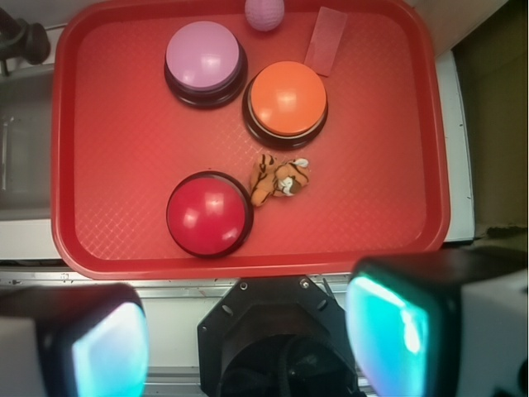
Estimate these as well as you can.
Locate an orange button and estimate the distance from the camera (inches). (Use 'absent' if it's out of view.) -> [286, 101], 9.9in
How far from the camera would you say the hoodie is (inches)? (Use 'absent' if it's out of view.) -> absent
